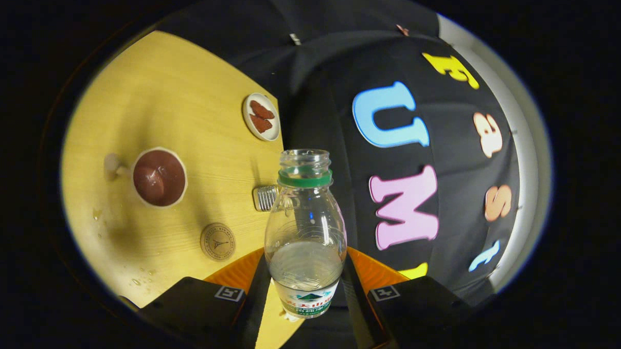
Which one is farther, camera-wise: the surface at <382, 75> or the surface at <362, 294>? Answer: The surface at <382, 75>, by depth.
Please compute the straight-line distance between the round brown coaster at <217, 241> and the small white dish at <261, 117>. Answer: My estimate is 48.8 cm.
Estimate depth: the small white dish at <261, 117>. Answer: Roughly 56.7 cm.
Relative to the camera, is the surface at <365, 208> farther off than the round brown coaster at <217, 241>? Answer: yes
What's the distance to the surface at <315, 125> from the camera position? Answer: Approximately 70.3 cm.
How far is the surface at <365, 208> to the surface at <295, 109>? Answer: It's about 59.6 cm.
